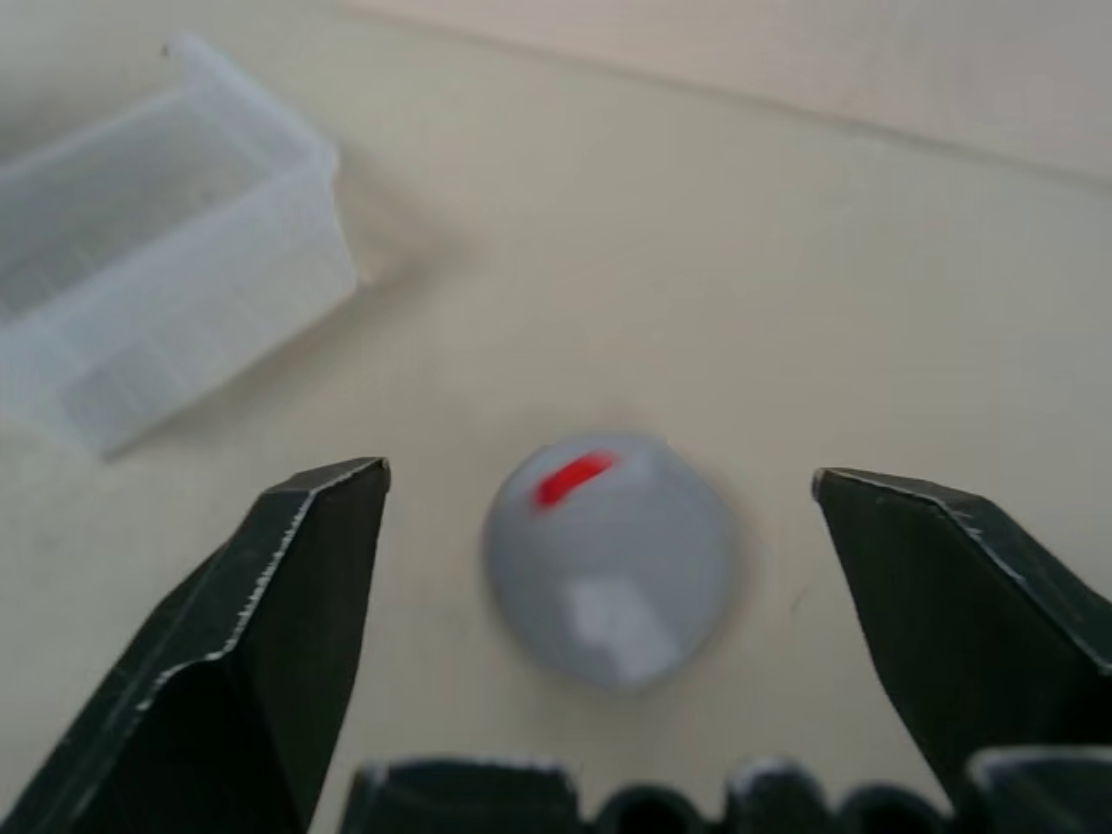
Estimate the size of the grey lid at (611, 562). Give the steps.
Real size ≈ 6.2 cm
Opposite edges: (512, 472), (702, 645)
Size in pixels = √((702 − 512)² + (645 − 472)²) = 257 px
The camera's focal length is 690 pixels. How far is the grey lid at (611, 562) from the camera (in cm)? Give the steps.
Distance = focal length × real size / size in pixels = 690 × 6.2 / 257 = 16.6 cm
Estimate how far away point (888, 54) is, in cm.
27.9
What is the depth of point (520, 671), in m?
0.149
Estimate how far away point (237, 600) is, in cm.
6.2
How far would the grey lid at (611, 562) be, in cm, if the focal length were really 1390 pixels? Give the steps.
Distance = focal length × real size / size in pixels = 1390 × 6.2 / 257 = 33.5 cm
